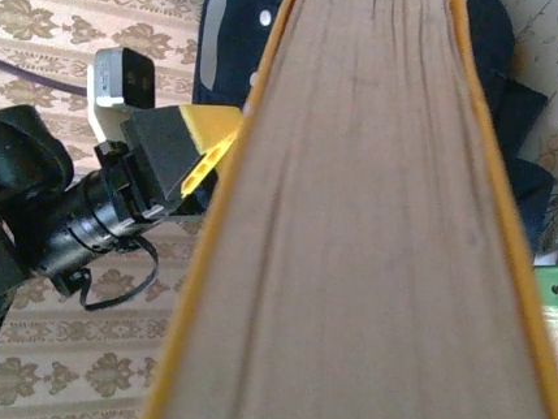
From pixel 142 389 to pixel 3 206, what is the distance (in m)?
0.552

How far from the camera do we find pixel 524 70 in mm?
266

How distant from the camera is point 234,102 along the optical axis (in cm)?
54.5

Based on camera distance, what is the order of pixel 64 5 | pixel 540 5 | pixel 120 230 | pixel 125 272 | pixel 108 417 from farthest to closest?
pixel 125 272 → pixel 108 417 → pixel 64 5 → pixel 120 230 → pixel 540 5

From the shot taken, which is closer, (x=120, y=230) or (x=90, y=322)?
(x=120, y=230)

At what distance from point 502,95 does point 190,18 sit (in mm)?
475

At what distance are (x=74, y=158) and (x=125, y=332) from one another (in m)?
0.304

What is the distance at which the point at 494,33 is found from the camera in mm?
260

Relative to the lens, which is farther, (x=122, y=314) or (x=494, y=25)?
(x=122, y=314)

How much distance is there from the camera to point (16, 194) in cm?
37.1

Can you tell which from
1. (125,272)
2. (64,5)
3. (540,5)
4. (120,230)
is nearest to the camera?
(540,5)

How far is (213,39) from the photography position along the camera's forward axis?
0.564 meters

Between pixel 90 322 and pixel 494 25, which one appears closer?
pixel 494 25

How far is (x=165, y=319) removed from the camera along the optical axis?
2.959 ft

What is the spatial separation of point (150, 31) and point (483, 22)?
1.600ft

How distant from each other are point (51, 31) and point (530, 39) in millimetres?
572

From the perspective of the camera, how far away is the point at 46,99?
2.466ft

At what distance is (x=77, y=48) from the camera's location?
666mm

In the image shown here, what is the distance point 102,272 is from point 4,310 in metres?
0.550

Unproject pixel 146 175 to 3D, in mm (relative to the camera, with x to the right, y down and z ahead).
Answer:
(-81, -21, 323)

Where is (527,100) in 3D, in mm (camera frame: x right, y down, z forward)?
(130, -57, 252)

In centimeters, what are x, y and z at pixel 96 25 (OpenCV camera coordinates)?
(-22.0, -22.4, 63.5)

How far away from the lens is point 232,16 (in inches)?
21.24
